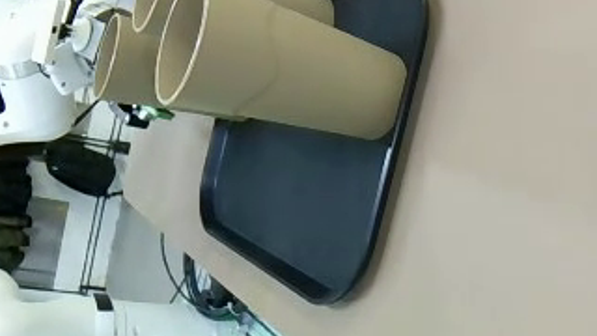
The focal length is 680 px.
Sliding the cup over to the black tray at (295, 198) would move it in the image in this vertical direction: down.
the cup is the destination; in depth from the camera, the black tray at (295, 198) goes closer
